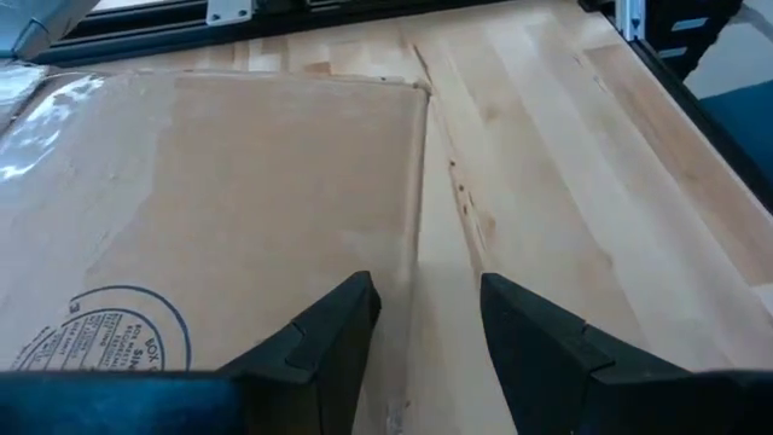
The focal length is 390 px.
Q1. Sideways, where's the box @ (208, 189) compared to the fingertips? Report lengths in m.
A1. Left: 0.075m

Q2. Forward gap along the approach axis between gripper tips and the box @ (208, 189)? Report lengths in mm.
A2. Approx. 38mm

